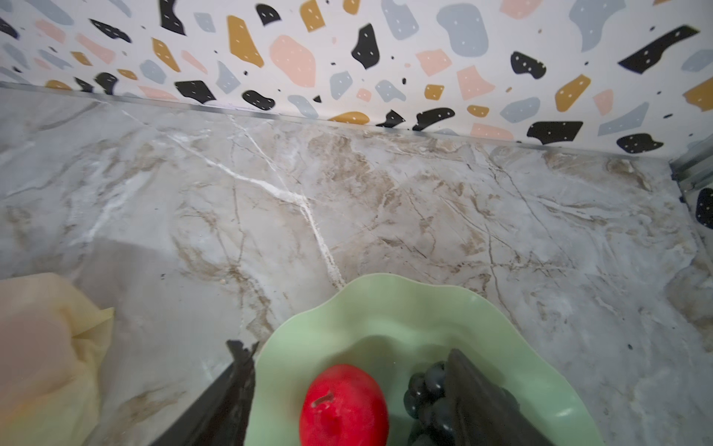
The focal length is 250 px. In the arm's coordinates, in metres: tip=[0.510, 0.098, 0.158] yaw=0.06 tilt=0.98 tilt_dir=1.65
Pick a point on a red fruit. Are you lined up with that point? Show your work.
Red fruit: pixel (345, 415)
Spot straight below the gripper: (357, 368)
Error right in the image: about -0.007 m
Error up in the image: about -0.024 m
Image right, in the arm's axes = (cos(yaw), sin(yaw)) = (cos(0.06), sin(0.06)) = (0.998, 0.060)
Image up, in the arm's axes = (-sin(yaw), cos(yaw)) = (-0.060, 0.998)
Move = error right * image right + error up * image up = -0.007 * (0.998, 0.060) + (-0.024) * (-0.060, 0.998) = (-0.006, -0.024) m
Target = tip + move = (0.510, 0.098) + (-0.006, -0.024) = (0.504, 0.074) m
Distance to move = sqrt((-0.006)^2 + (-0.024)^2) = 0.025 m
Lined up (within 0.02 m)? 0.025 >= 0.02, so no
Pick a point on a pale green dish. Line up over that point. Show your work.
Pale green dish: pixel (392, 324)
Spot straight below the gripper: (357, 368)
Error right in the image: about 0.028 m
Error up in the image: about 0.028 m
Image right, in the arm's axes = (cos(yaw), sin(yaw)) = (cos(0.06), sin(0.06)) = (0.998, 0.060)
Image up, in the arm's axes = (-sin(yaw), cos(yaw)) = (-0.060, 0.998)
Move = error right * image right + error up * image up = 0.028 * (0.998, 0.060) + 0.028 * (-0.060, 0.998) = (0.026, 0.030) m
Target = tip + move = (0.510, 0.098) + (0.026, 0.030) = (0.536, 0.128) m
Distance to move = sqrt(0.026^2 + 0.030^2) = 0.040 m
Lined up before moving (within 0.02 m)? 0.040 >= 0.02, so no
